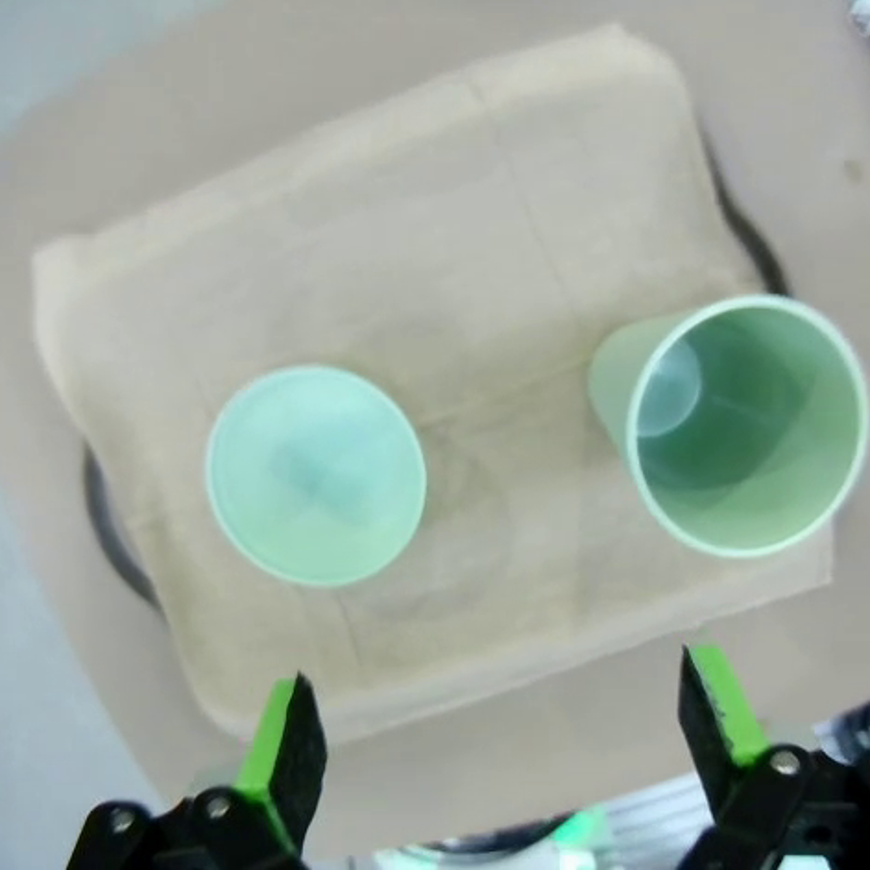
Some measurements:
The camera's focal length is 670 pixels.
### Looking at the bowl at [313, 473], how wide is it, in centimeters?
12cm

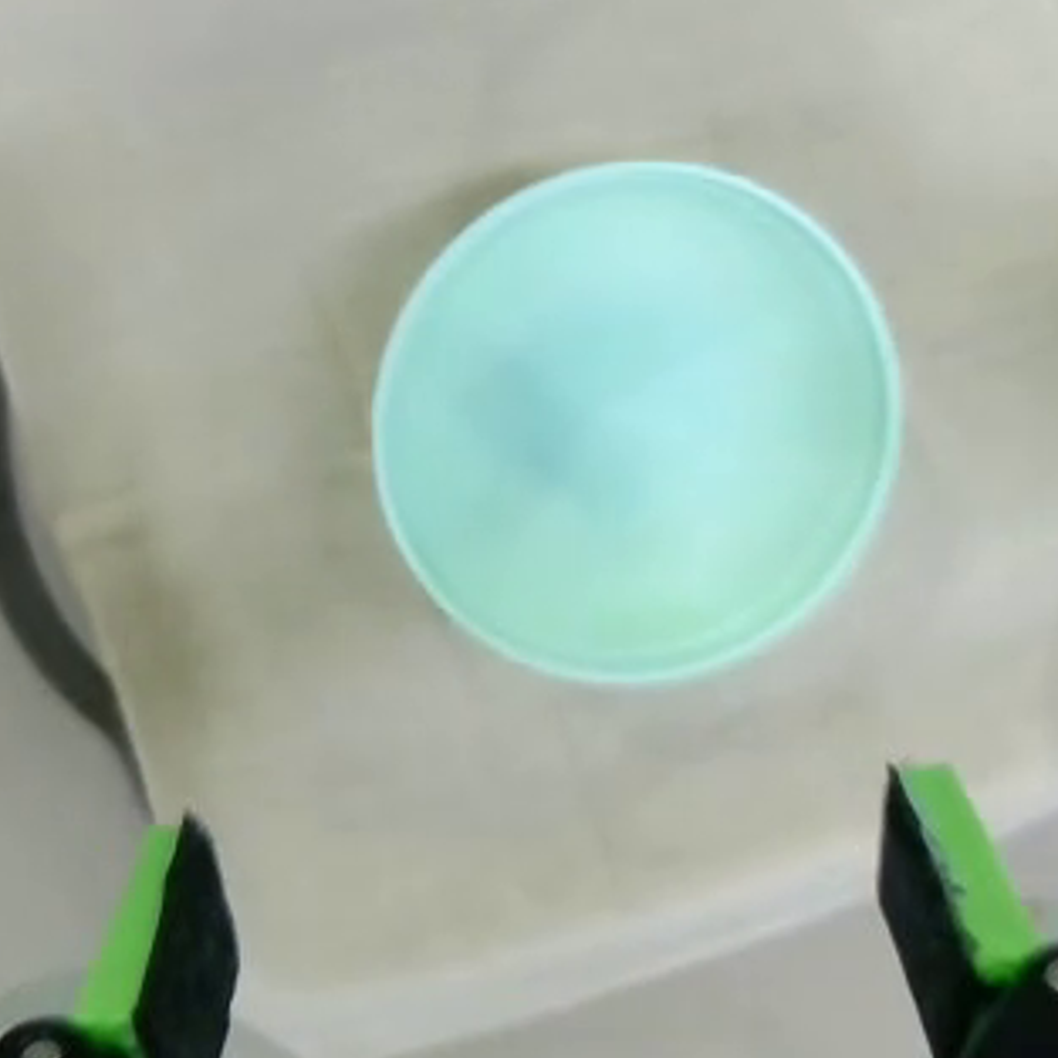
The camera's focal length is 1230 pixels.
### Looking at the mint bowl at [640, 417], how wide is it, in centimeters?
12cm

